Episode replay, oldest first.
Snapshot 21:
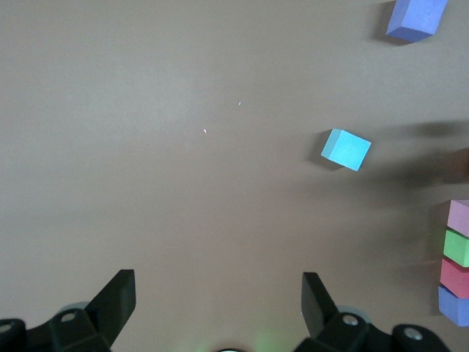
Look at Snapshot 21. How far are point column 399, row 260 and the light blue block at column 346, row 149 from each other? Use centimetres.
30.7cm
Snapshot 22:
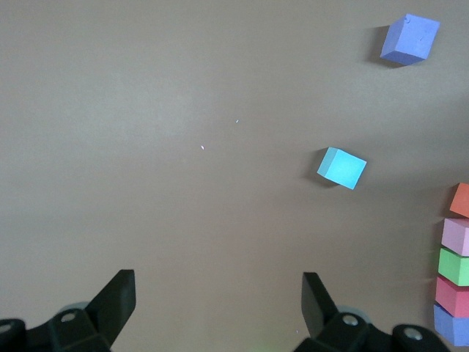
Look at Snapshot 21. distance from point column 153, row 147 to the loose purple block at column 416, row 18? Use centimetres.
53.4cm
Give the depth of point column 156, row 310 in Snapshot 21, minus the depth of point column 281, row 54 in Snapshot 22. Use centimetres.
13.1cm
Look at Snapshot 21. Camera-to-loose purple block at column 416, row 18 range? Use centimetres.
47.6cm
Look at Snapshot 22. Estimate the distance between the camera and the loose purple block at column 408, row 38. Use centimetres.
49.1cm
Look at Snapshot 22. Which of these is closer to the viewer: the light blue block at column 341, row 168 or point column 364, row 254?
the light blue block at column 341, row 168
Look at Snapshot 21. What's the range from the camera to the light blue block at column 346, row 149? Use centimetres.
52.6cm
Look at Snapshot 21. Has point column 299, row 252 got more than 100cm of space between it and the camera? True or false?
false
